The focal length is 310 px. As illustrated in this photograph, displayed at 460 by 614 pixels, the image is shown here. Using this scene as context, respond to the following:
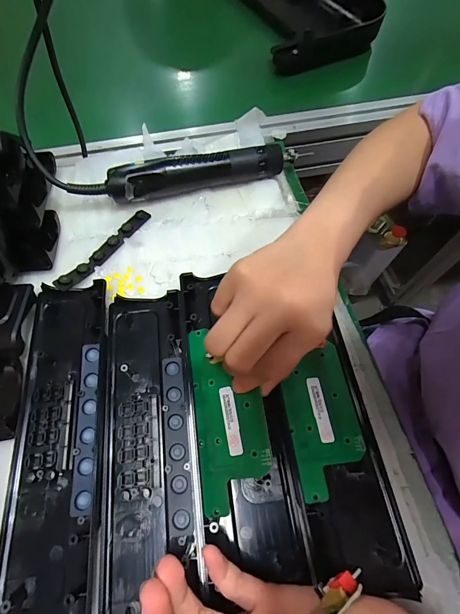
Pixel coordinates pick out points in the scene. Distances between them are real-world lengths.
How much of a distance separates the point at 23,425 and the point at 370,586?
0.265 m

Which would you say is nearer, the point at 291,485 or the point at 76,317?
the point at 291,485

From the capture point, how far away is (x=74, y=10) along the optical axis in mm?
897

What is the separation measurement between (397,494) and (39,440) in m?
0.273

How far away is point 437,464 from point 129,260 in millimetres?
363

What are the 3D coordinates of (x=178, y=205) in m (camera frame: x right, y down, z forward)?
(-0.060, -0.115, 0.354)

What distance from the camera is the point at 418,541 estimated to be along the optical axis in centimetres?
22.5

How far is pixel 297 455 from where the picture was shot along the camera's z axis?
23.1 centimetres

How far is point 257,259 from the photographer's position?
213mm

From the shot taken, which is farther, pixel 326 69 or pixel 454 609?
pixel 326 69

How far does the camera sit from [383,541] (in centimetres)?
21.1

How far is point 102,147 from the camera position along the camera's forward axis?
1.358 feet

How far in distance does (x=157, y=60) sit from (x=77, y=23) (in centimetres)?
25.2

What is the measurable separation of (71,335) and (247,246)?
19.5 centimetres

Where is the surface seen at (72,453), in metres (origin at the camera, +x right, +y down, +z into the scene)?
(-0.122, 0.112, 0.230)

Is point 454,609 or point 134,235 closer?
point 454,609

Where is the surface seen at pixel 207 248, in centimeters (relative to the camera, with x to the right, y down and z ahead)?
(-2.5, -6.2, 33.0)

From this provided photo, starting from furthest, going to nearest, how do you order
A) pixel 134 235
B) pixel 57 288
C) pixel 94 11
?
pixel 94 11 → pixel 134 235 → pixel 57 288

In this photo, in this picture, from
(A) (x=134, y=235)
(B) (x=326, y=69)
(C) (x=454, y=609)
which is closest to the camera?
(C) (x=454, y=609)

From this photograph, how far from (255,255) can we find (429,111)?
0.228 m

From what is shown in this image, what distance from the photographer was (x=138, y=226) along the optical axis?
1.101 feet

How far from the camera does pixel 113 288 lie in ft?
0.993

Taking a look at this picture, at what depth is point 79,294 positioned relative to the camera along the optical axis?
11.55 inches
